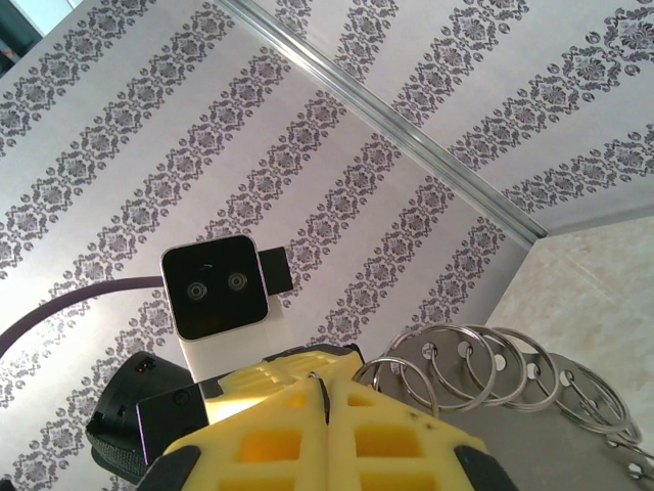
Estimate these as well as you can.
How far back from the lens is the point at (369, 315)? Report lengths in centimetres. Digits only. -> 74.8
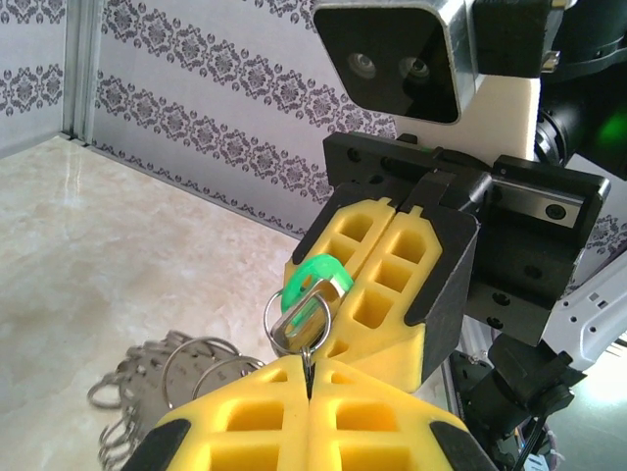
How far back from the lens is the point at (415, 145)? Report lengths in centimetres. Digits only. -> 15.0
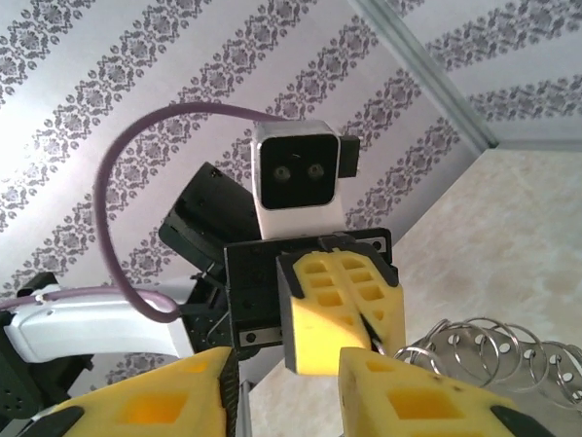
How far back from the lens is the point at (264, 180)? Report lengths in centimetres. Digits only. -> 19.9
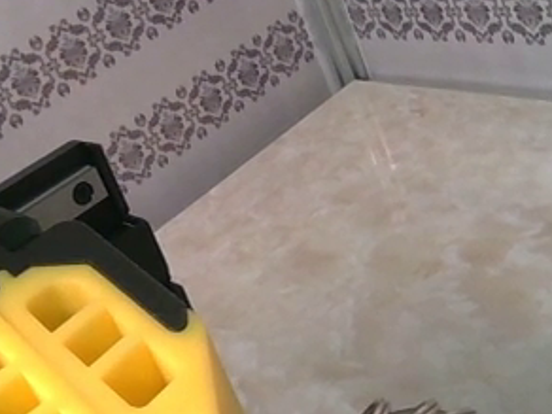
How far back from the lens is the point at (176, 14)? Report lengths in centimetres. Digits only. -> 82.9
